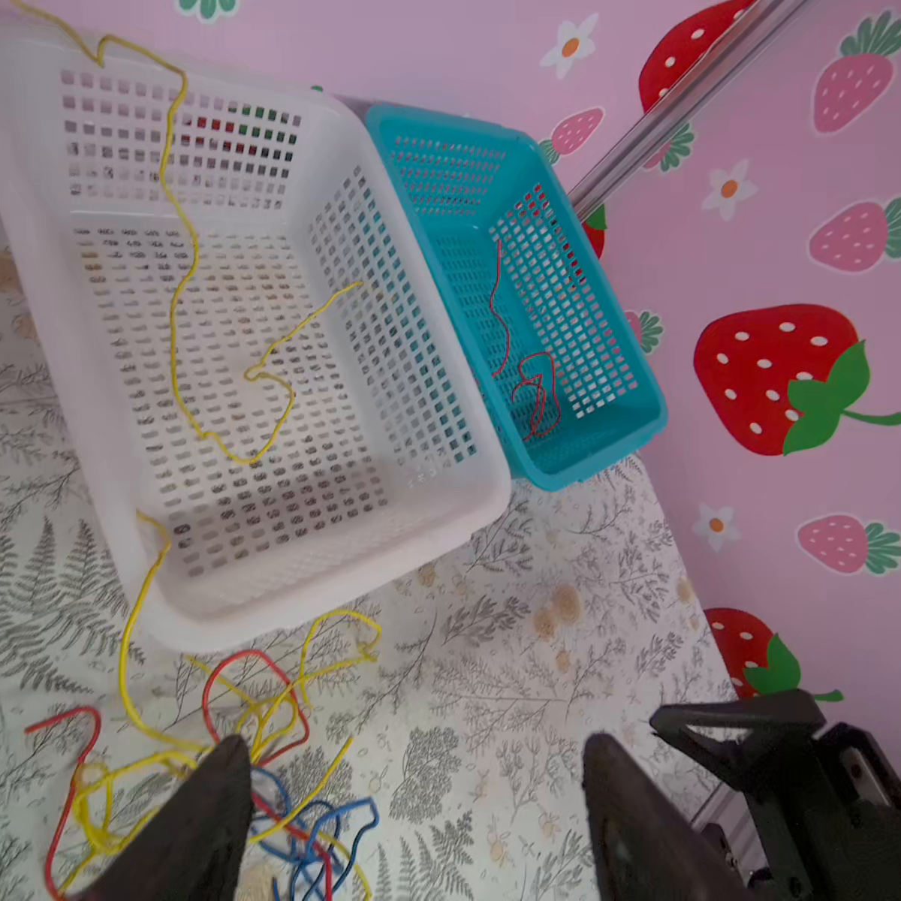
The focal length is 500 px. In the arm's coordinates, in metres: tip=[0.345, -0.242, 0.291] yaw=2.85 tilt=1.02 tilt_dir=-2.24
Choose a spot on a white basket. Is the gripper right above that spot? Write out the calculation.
White basket: pixel (379, 480)
Spot straight below the gripper: (179, 745)
Gap right in the picture: about 0.125 m
Gap up in the picture: about 0.191 m
Picture right, in the arm's axes = (cos(yaw), sin(yaw)) = (cos(2.85), sin(2.85)) = (-0.958, 0.287)
Picture up, in the arm's axes = (-sin(yaw), cos(yaw)) = (-0.287, -0.958)
Move = gap right * picture right + gap up * picture up = 0.125 * (-0.958, 0.287) + 0.191 * (-0.287, -0.958) = (-0.175, -0.147) m
Target = tip + move = (0.345, -0.242) + (-0.175, -0.147) = (0.170, -0.389) m
Distance to move = sqrt((-0.175)^2 + (-0.147)^2) = 0.229 m
Lined up (within 0.02 m)? 0.229 >= 0.02, so no
